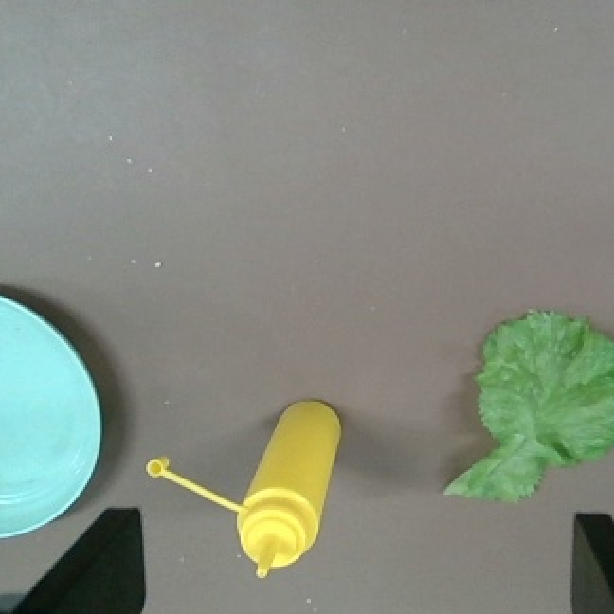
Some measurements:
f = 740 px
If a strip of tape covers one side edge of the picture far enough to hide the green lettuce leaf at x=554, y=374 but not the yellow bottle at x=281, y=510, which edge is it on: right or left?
right
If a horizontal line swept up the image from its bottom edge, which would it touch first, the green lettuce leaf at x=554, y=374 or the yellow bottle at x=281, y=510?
the yellow bottle
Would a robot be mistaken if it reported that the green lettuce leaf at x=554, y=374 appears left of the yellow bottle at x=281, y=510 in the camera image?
yes
